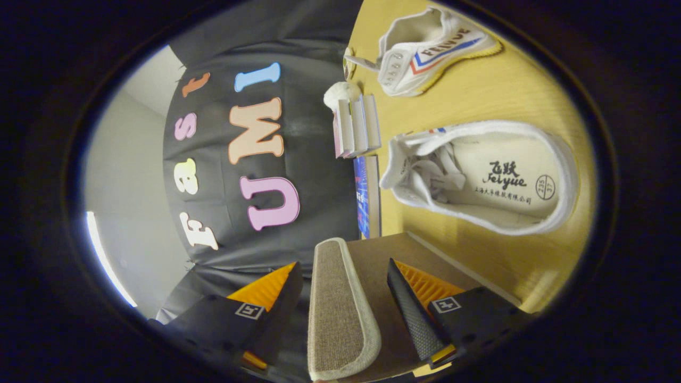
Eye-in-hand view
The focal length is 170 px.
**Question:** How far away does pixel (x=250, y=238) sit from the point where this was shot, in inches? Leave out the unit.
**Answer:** 34.4

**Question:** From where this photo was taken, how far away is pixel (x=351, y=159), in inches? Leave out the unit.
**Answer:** 31.9

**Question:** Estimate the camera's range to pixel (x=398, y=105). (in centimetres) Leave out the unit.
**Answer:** 26.7

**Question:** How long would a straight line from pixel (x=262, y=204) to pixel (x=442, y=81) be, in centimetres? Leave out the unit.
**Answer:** 90.5

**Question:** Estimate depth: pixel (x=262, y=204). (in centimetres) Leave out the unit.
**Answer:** 83.4

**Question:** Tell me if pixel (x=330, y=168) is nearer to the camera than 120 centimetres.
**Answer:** yep

